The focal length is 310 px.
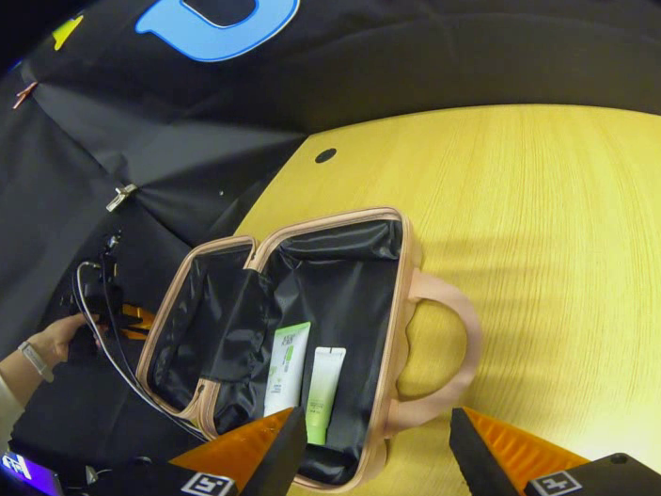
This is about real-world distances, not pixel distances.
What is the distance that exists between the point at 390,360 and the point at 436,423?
85mm

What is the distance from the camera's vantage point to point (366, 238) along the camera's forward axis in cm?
35.9

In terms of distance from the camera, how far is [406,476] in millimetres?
194

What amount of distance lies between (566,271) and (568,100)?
1.338 feet

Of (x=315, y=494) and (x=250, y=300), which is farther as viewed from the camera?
(x=250, y=300)

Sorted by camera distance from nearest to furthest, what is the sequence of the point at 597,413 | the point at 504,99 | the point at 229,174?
the point at 597,413 < the point at 504,99 < the point at 229,174

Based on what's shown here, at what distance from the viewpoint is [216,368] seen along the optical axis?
32.0 cm

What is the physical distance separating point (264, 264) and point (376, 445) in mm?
315

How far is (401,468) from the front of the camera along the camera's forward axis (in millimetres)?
202

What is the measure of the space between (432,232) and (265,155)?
2.195 feet

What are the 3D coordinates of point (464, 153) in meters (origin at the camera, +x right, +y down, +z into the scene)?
(0.213, -0.184, 0.446)

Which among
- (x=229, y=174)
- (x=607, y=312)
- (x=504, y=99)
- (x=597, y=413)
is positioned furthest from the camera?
(x=229, y=174)

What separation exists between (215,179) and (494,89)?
2.654 feet

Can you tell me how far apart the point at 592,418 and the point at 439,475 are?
0.149 meters

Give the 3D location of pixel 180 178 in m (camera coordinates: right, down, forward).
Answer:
(-0.488, -0.265, 0.869)

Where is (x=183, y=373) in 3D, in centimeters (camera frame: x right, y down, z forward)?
(-23.9, 21.0, 39.7)

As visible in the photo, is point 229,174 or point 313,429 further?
point 229,174

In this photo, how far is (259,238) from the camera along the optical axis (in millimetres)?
621

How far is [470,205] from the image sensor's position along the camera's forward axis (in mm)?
367

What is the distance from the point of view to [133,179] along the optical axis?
829 millimetres

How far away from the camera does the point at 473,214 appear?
0.355 metres

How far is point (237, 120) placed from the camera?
0.763 metres

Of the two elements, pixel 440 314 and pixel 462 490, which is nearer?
pixel 462 490
